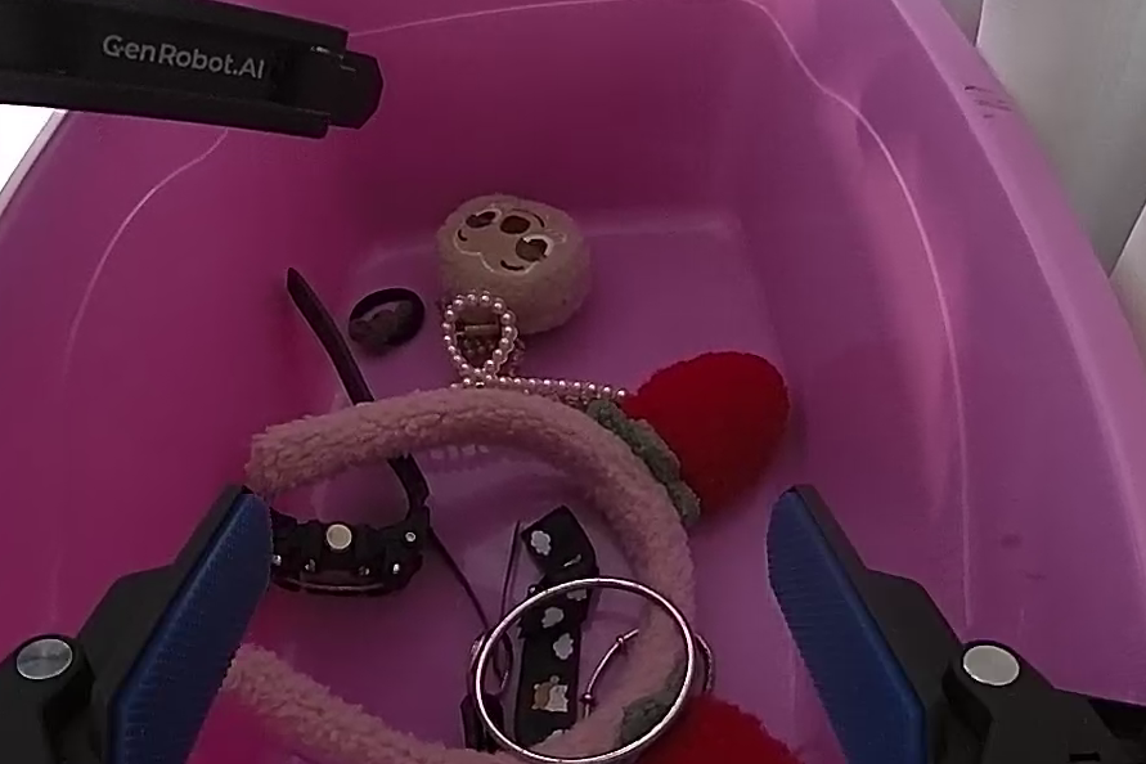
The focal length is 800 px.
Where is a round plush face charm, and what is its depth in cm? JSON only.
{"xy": [512, 250], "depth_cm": 34.3}
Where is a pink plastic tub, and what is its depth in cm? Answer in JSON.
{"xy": [655, 40], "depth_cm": 32.8}
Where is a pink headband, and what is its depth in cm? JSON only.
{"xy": [340, 737], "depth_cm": 21.3}
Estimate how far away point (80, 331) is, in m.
0.20
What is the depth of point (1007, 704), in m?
0.06
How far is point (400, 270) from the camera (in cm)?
39.7
